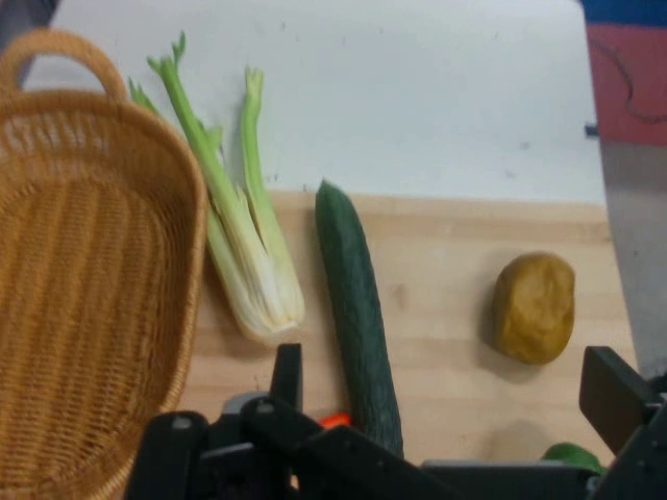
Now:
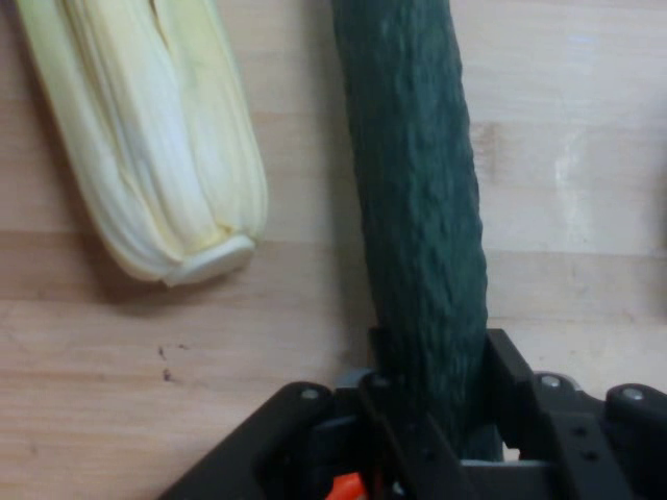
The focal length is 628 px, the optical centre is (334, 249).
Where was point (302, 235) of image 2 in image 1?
[318, 330]
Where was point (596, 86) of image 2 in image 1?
[445, 270]
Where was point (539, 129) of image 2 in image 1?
[421, 287]
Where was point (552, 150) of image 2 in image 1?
[427, 296]
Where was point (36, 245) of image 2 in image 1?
[205, 333]
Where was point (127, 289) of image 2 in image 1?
[242, 351]
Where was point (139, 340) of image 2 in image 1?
[247, 373]
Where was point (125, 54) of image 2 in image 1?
[253, 255]
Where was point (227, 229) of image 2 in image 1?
[289, 318]
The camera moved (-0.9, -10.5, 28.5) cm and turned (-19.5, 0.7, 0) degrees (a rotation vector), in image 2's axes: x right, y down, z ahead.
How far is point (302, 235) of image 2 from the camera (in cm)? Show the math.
In image 1: (318, 330)
Lens distortion: small
Without the rotation = (318, 330) rotated by (19.5, -0.7, 0) degrees = (310, 114)
Disparity in y = 114 - 235 = -121 px
Pixels from centre = 114 - 249 = -135 px
Depth = (focal length * move down - pixels from centre * move ahead) / disparity = (628 * (-10.5) - (-135) * 28.5) / (-121) = (-6594 - (-3847.5)) / (-121) = -2746.5 / (-121) = 22.7 cm
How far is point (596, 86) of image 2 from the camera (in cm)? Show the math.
In image 1: (445, 270)
Lens distortion: small
Without the rotation = (445, 270) rotated by (19.5, -0.7, 0) degrees = (442, 50)
Disparity in x = 442 - 596 = -154 px
Pixels from centre = 442 - 334 = 108 px
Depth = (focal length * move right - pixels from centre * move ahead) / disparity = (628 * (-0.9) - 108 * 28.5) / (-154) = (-565.2 - 3078) / (-154) = -3643.2 / (-154) = 23.7 cm
